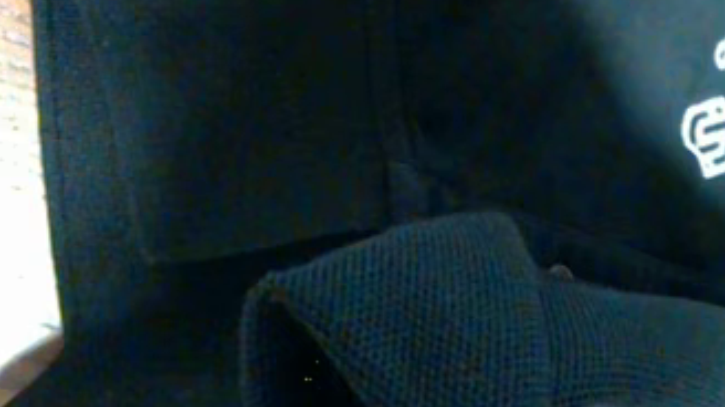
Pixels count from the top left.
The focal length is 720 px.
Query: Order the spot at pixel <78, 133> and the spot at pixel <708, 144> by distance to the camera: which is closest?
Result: The spot at pixel <78, 133>.
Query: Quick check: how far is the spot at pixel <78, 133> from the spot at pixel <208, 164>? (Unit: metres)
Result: 0.026 m.
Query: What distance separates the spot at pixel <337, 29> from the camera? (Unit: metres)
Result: 0.163 m.
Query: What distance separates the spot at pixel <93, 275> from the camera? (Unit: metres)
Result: 0.165 m.
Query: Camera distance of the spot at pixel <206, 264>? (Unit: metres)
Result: 0.167 m.
